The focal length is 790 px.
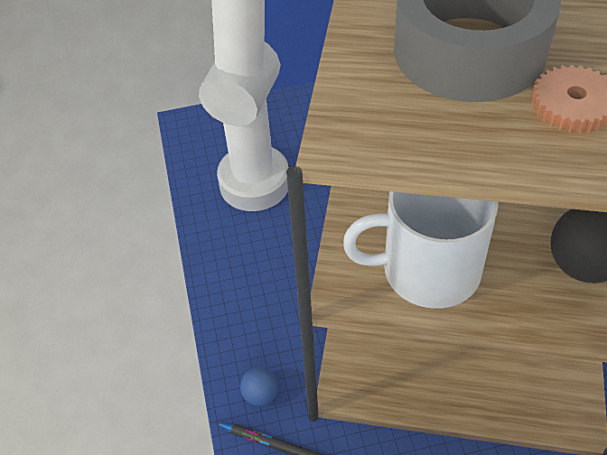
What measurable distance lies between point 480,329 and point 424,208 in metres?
0.115

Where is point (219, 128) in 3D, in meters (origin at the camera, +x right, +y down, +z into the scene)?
(-0.116, -0.137, 1.089)

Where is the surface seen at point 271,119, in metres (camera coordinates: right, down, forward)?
(-0.045, -0.150, 1.095)

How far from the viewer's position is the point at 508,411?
2.644 feet

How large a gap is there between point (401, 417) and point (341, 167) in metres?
0.378

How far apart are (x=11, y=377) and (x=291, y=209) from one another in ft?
4.934

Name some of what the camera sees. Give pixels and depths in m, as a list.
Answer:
- mug (424, 257): 0.614 m
- ball (259, 386): 0.804 m

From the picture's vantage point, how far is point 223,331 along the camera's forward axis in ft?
2.918

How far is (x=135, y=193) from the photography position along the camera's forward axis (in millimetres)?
2171

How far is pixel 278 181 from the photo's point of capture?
97.8 cm

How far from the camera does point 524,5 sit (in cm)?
56.6

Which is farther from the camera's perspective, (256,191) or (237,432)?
(256,191)

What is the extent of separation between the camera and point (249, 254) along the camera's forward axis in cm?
95.4

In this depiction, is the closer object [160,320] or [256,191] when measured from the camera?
[256,191]

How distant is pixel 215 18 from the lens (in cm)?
79.1

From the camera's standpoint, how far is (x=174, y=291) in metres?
1.966

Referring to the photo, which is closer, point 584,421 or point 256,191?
point 584,421

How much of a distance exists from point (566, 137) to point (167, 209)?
169.3cm
